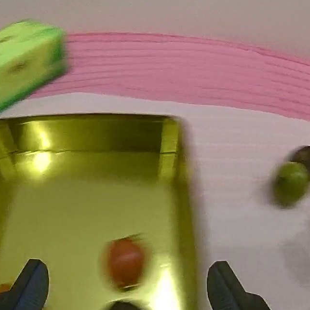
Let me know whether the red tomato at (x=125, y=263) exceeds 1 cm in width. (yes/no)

yes

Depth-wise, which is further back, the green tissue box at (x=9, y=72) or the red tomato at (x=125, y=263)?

green tissue box

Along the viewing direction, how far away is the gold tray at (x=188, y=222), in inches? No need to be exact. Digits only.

8

